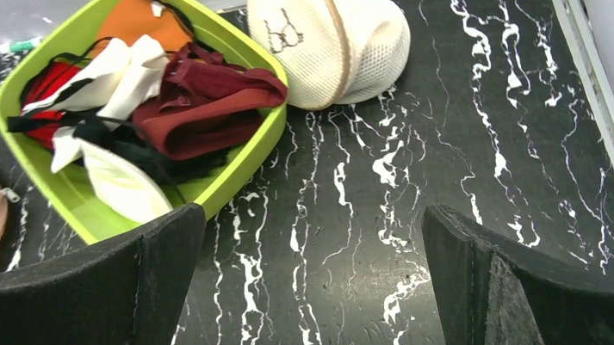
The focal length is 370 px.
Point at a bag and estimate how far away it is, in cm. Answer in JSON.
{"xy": [331, 28], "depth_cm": 35.4}
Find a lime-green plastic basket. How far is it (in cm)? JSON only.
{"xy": [95, 220], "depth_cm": 40.1}
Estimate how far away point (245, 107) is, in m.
0.371
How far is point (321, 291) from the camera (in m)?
0.392
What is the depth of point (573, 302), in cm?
6.0
